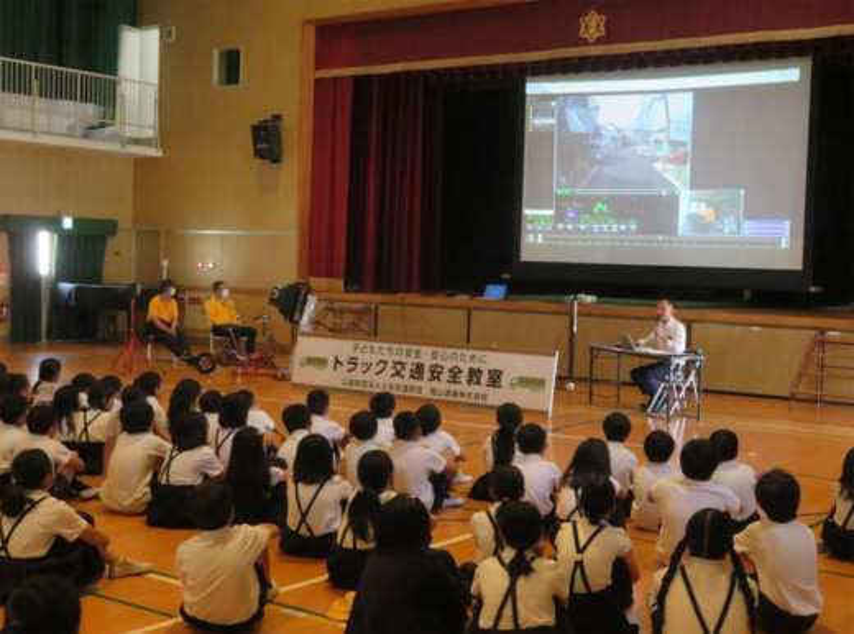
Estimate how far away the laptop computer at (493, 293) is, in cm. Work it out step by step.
Opposite edges: (483, 291), (506, 291)
Actual size ~ 31.1 cm
Apparent size = 506 - 483 = 23 px
Focal length ~ 1050 px
Depth = focal length * actual size / apparent size = 1050 * 31.1 / 23 = 1419.8 cm
